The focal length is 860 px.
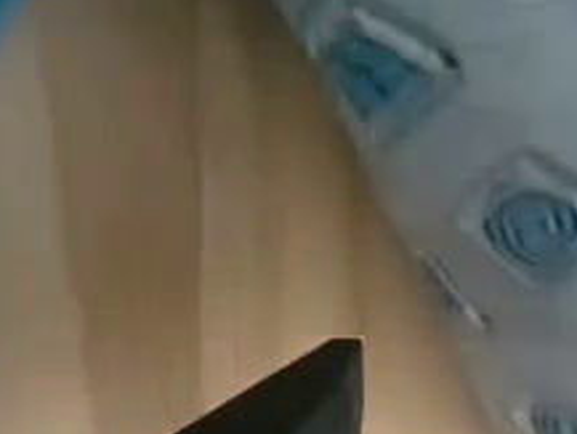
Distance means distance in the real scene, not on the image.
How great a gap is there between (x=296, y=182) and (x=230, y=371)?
0.100 feet

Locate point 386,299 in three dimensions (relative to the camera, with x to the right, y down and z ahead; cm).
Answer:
(1.7, 1.4, 14.7)

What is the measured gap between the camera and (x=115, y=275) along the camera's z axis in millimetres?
128

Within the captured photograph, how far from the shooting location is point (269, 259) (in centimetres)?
13.7

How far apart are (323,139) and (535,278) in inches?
1.73

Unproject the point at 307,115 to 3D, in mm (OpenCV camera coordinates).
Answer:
(4, -16, 138)

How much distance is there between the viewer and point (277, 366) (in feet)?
0.459

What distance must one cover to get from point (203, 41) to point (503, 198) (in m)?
0.050

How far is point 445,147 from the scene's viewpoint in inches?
4.18

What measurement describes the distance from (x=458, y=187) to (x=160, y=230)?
0.147ft

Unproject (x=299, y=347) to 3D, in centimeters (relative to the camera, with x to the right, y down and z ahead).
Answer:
(0.2, 2.1, 14.1)

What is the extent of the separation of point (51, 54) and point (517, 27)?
0.202 ft

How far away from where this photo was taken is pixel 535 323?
0.379ft

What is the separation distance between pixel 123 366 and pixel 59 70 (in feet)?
0.135

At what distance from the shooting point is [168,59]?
0.128m

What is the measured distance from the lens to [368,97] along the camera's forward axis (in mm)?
107

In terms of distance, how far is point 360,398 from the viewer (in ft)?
0.336

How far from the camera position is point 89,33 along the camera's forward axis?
0.404ft
